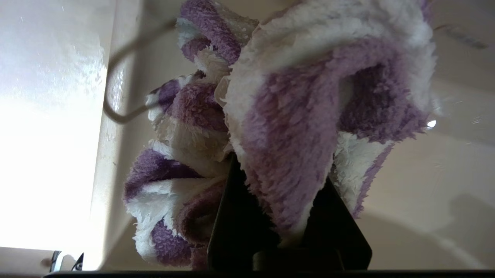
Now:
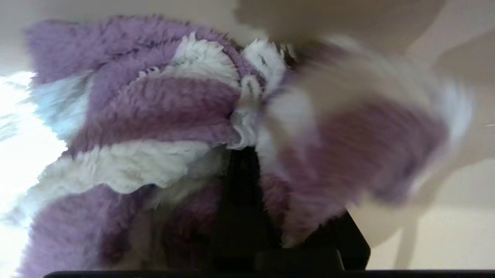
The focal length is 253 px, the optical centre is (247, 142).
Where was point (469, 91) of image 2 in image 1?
[460, 98]
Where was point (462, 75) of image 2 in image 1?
[461, 90]
